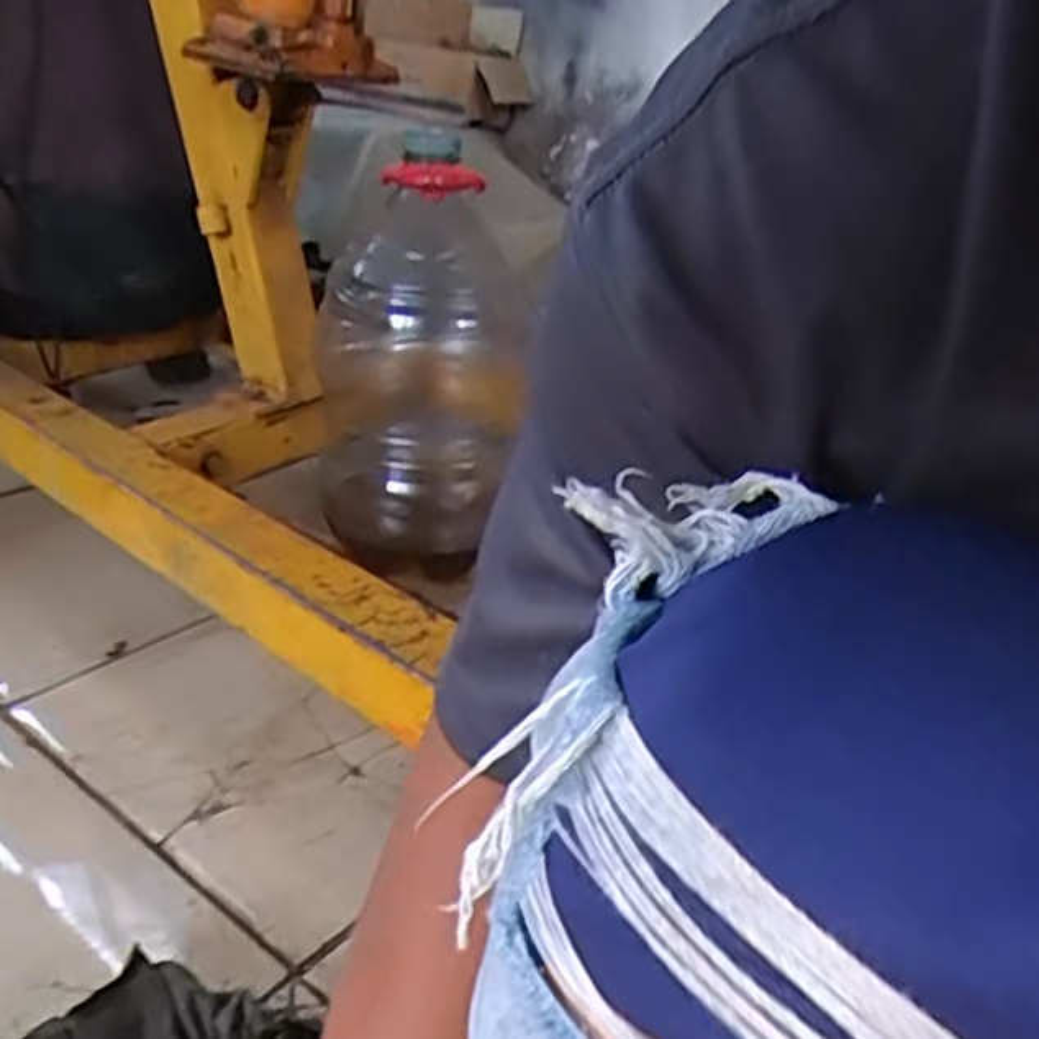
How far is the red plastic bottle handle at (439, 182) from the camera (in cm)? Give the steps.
Edges: (380, 178), (485, 180)
Real size ≈ 10.2 cm
Size in the image = √((485 - 380)² + (180 - 178)²) = 105 px
Focal length ≈ 1000 px
Depth = focal length × real size / size in the image = 1000 × 10.2 / 105 = 97.1 cm
